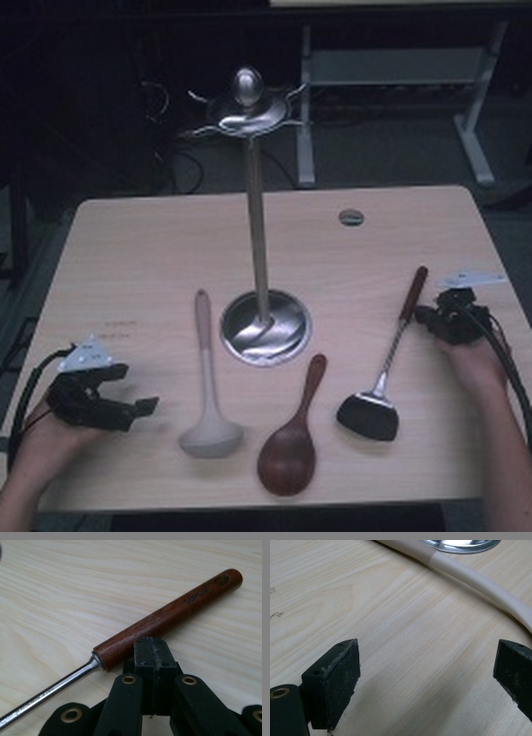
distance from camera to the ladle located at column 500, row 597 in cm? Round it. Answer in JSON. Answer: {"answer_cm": 15}
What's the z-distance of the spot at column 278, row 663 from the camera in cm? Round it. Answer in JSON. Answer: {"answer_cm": 12}
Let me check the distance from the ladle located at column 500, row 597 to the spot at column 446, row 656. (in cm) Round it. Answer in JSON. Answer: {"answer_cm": 7}
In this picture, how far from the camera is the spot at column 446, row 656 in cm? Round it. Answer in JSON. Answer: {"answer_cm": 13}
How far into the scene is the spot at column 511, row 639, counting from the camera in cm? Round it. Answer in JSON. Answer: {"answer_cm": 14}
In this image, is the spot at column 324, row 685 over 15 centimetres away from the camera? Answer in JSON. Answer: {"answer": false}
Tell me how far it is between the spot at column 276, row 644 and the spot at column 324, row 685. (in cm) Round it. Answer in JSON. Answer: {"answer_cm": 9}
